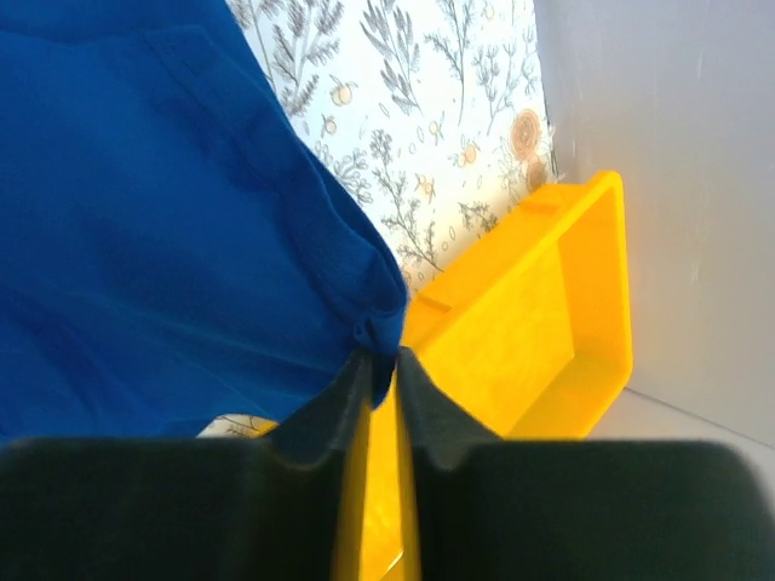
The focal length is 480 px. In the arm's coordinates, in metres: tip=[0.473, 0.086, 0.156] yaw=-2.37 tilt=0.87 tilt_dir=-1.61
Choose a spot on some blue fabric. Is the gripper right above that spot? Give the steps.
Blue fabric: at (195, 277)
Spot straight below the gripper: (383, 357)
Gap right in the picture ≈ -0.024 m
Gap up in the picture ≈ 0.010 m
Picture right, in the arm's axes = (cos(yaw), sin(yaw)) = (cos(-2.37), sin(-2.37)) = (-0.717, -0.697)
Picture up, in the arm's axes = (-sin(yaw), cos(yaw)) = (0.697, -0.717)
Move = gap right × picture right + gap up × picture up = -0.024 × (-0.717, -0.697) + 0.010 × (0.697, -0.717) = (0.024, 0.010) m
Goal = tip + move = (0.473, 0.086) + (0.024, 0.010) = (0.497, 0.096) m
Length of the move = √(0.024² + 0.010²) = 0.026 m
Lined up (within 0.02 m)? 0.026 ≥ 0.02, so no
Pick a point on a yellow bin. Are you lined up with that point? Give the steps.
Yellow bin: at (517, 332)
Spot straight below the gripper: (383, 357)
Gap right in the picture ≈ 0.275 m
Gap up in the picture ≈ -0.107 m (as if seen from straight overhead; perspective puts the point's pixel above the landing spot)
Picture right, in the arm's axes = (cos(yaw), sin(yaw)) = (cos(-2.37), sin(-2.37)) = (-0.717, -0.697)
Picture up, in the arm's axes = (-sin(yaw), cos(yaw)) = (0.697, -0.717)
Move = gap right × picture right + gap up × picture up = 0.275 × (-0.717, -0.697) + (-0.107) × (0.697, -0.717) = (-0.272, -0.115) m
Goal = tip + move = (0.473, 0.086) + (-0.272, -0.115) = (0.201, -0.029) m
Length of the move = √((-0.272)² + (-0.115)²) = 0.295 m
Lined up (within 0.02 m)? 0.295 ≥ 0.02, so no
